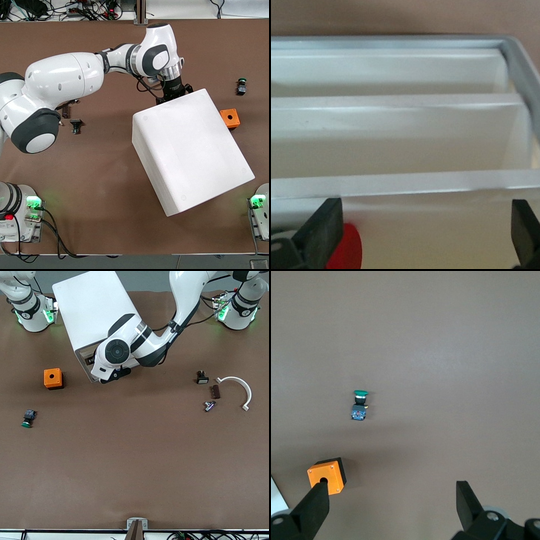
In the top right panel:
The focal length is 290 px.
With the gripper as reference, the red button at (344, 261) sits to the left.
